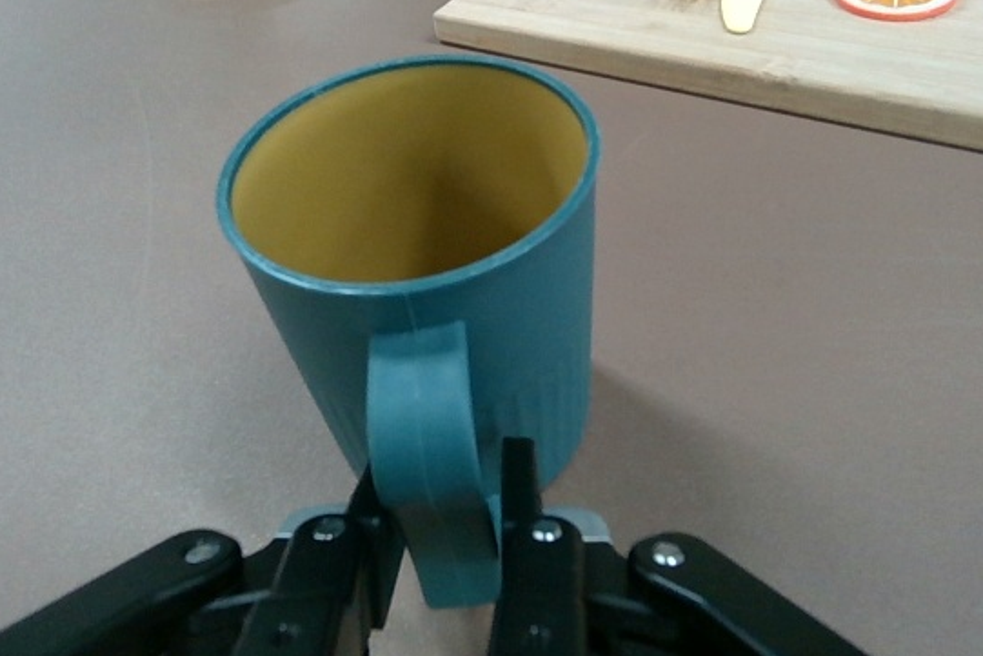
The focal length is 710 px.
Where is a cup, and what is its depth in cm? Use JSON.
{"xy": [407, 208], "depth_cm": 19.8}
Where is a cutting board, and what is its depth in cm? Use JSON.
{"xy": [976, 77], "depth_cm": 29.5}
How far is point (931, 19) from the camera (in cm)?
33.3
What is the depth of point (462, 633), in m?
0.168
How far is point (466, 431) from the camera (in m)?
0.119
